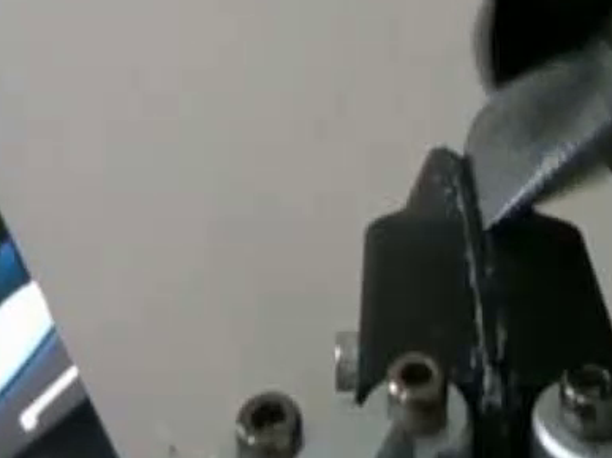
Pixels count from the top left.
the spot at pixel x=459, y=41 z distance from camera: 40 cm
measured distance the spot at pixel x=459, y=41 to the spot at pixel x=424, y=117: 5 cm
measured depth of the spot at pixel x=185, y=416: 117 cm
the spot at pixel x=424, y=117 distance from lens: 45 cm
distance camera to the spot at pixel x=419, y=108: 45 cm
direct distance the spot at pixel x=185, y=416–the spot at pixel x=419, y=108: 80 cm
